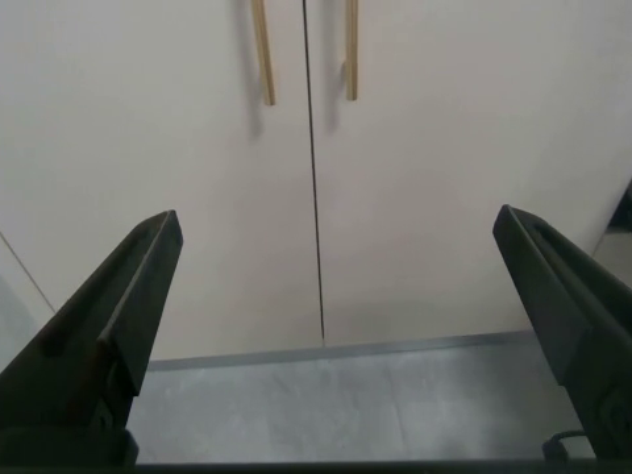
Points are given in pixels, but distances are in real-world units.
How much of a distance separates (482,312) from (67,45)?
0.656 m

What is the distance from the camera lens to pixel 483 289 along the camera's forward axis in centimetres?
65.0

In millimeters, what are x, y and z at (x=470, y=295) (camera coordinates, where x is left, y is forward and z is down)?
(-240, 659, 92)

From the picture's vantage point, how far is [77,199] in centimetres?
48.1

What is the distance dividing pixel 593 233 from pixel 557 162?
0.503 feet

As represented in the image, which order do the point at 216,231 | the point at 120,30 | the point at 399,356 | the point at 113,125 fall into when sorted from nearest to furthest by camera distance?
the point at 120,30
the point at 113,125
the point at 216,231
the point at 399,356

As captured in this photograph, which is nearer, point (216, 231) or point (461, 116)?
point (461, 116)

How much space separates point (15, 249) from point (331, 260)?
1.326ft

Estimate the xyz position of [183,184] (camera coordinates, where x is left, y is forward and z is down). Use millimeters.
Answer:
(152, 484, -59)

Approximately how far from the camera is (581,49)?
0.425 meters

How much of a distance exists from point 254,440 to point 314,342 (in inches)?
7.42

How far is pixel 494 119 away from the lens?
46.7cm

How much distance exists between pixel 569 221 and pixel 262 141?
0.427m

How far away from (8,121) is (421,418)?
717 millimetres

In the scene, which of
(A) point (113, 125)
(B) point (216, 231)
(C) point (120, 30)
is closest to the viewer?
(C) point (120, 30)

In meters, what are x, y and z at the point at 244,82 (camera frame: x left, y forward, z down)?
(0.071, 0.415, -0.151)

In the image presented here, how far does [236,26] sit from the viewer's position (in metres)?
0.383

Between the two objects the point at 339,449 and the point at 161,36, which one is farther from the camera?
the point at 339,449

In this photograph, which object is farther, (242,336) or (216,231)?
(242,336)

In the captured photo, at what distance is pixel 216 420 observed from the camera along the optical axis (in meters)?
0.713

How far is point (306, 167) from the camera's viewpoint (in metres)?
0.485

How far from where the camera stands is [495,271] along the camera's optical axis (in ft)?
2.063

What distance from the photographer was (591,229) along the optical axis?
0.588 metres
